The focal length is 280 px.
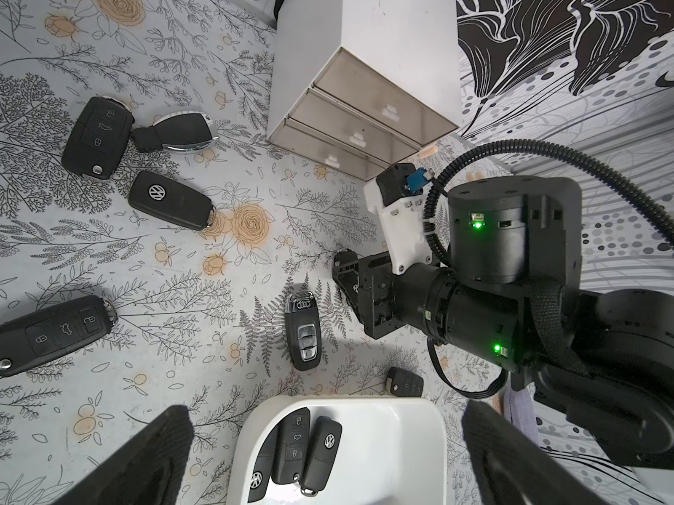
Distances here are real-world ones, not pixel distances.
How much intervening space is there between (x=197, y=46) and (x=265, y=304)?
0.862ft

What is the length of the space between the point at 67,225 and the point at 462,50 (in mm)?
535

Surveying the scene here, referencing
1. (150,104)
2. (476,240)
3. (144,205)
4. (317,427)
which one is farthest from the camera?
(317,427)

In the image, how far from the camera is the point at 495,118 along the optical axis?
591 mm

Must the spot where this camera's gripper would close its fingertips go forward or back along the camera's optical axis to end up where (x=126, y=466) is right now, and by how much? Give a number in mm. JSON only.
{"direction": "back", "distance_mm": 30}

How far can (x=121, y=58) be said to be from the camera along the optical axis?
24.7 centimetres

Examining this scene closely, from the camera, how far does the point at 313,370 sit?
0.324 m

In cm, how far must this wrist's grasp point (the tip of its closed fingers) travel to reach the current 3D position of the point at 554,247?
15.2

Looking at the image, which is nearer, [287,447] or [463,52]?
[287,447]

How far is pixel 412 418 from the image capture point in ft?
1.199

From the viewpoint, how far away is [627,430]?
0.144m

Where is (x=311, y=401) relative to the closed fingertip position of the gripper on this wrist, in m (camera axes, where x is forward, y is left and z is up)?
(0.151, 0.017, -0.070)

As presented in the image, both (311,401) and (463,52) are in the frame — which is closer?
(311,401)

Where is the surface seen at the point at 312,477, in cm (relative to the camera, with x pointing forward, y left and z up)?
(28.6, 2.6, -21.5)

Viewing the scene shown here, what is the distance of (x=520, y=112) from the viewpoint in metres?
0.579

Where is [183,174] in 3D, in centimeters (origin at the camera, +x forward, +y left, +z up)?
(26.7, 14.9, 7.1)

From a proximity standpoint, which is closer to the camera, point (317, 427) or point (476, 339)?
point (476, 339)

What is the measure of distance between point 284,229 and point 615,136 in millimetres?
728

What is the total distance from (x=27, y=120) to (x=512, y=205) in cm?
34.4

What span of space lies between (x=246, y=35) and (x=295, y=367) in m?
0.358

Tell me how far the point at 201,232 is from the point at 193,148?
0.252ft

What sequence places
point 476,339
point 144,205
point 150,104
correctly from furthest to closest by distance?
1. point 150,104
2. point 144,205
3. point 476,339

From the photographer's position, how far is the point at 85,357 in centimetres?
20.8

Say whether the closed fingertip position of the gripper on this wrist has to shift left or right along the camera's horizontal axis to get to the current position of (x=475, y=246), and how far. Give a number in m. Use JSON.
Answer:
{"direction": "right", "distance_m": 0.092}

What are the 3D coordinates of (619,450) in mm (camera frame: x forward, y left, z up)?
(153, -145, -95)

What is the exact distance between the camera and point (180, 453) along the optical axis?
3.41 inches

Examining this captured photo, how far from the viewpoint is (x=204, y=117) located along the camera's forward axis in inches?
10.75
